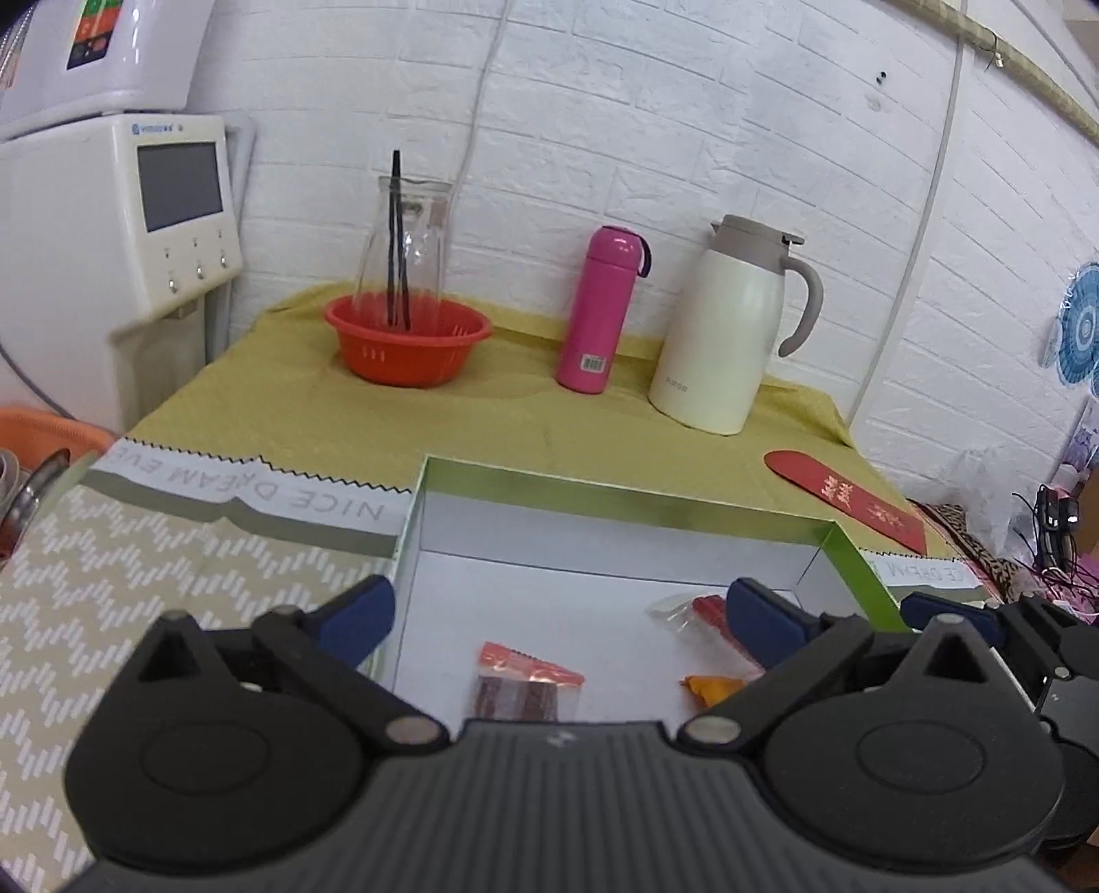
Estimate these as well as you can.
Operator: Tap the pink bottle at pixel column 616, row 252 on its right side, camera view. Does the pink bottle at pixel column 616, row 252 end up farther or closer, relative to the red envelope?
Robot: Farther
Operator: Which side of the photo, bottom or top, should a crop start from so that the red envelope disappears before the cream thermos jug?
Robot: Bottom
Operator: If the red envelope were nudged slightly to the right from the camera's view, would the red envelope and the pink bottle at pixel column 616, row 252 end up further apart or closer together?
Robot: Further apart
